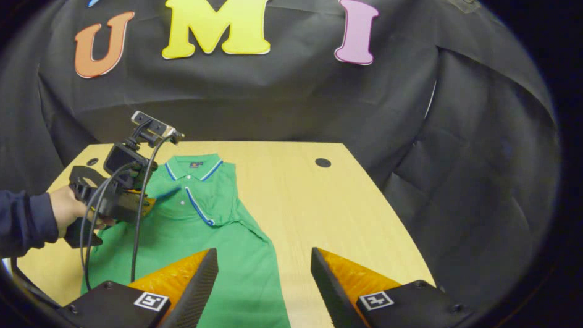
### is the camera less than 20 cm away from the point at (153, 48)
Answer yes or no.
no

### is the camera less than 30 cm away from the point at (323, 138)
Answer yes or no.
no

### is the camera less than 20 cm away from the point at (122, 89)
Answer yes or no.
no

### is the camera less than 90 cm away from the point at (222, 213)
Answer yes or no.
yes

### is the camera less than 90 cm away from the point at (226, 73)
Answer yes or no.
yes

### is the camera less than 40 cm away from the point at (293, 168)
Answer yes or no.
no

